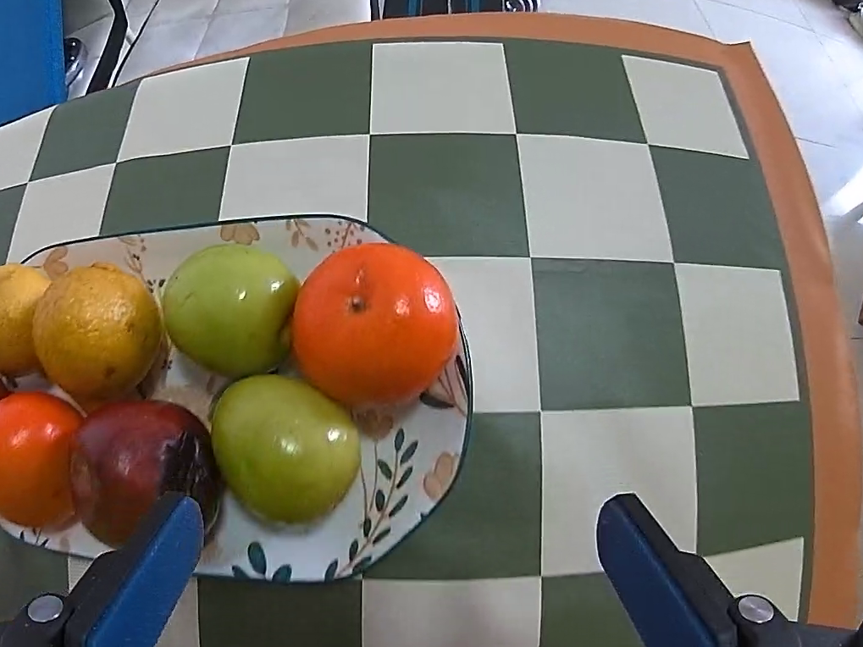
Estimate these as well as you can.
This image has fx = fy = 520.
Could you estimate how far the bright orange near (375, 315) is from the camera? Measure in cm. About 17.6 cm from the camera.
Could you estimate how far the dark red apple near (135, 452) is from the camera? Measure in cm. About 16.9 cm from the camera.
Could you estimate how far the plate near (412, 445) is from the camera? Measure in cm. About 21.4 cm from the camera.
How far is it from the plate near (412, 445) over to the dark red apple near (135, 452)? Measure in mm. Close to 110 mm.
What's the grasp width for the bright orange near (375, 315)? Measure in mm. About 59 mm across.
